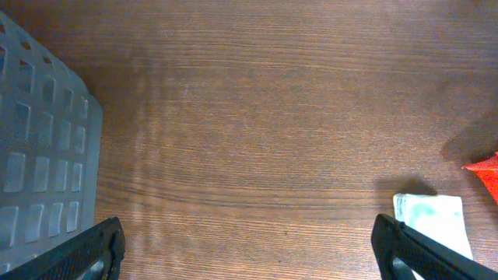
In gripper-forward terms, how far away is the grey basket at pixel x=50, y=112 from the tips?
0.134 metres.

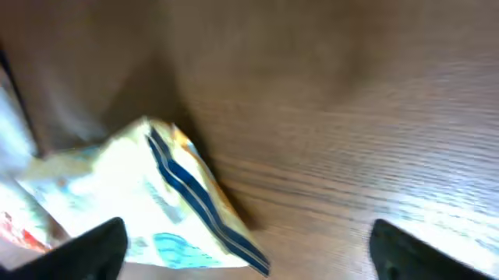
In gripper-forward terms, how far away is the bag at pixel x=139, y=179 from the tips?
0.063 metres.

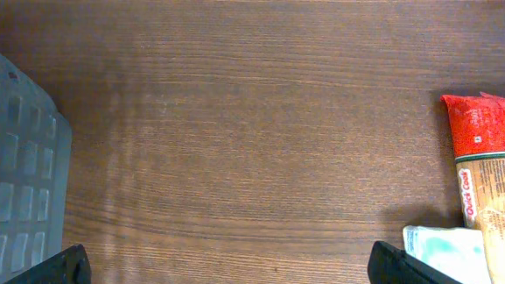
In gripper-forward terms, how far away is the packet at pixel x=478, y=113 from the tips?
0.180 metres.

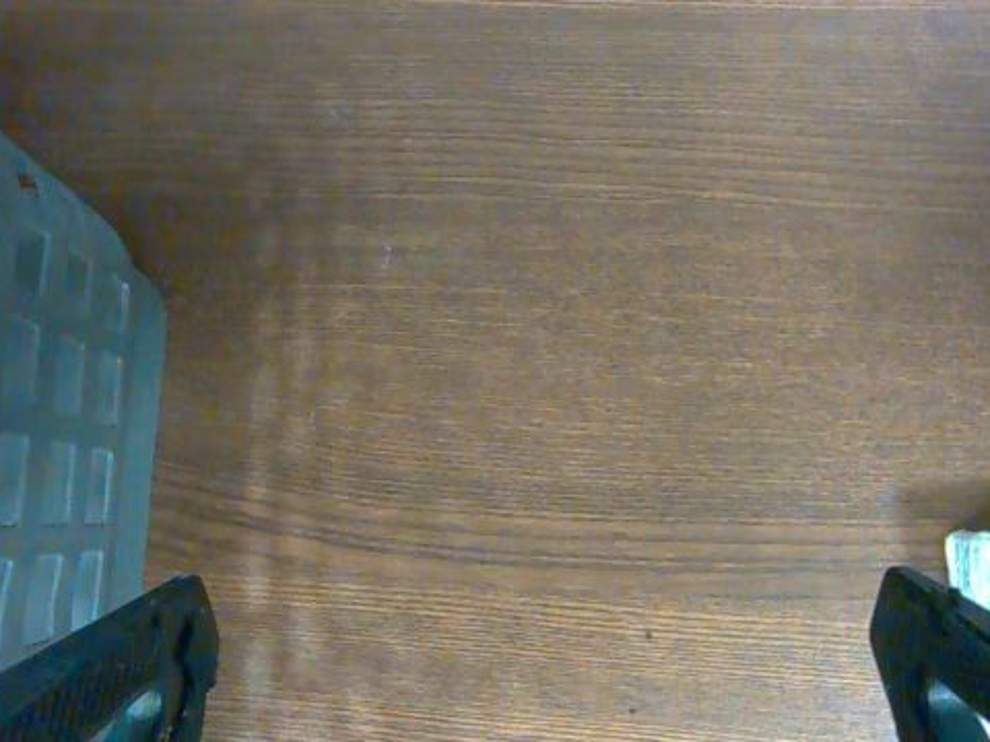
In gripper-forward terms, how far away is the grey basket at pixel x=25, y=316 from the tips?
0.130 metres.

